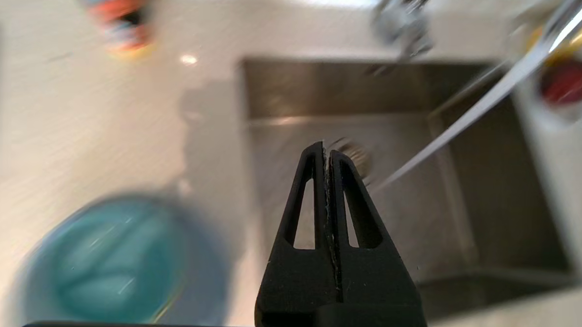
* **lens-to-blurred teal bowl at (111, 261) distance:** 31.9 cm
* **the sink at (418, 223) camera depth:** 69.3 cm
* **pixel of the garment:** Can't see any garment
